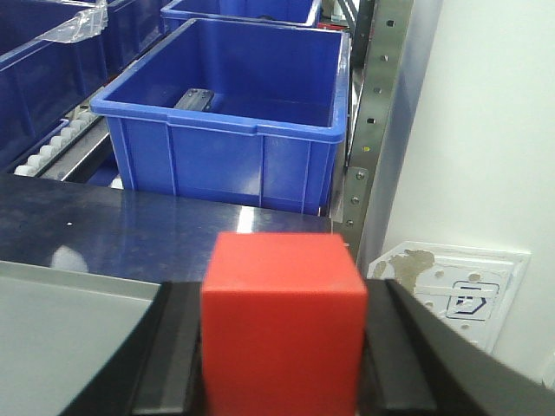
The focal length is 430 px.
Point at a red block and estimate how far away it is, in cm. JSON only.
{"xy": [284, 295], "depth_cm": 8.2}
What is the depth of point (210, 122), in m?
0.567
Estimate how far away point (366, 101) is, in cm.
69.3
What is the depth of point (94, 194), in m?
0.642
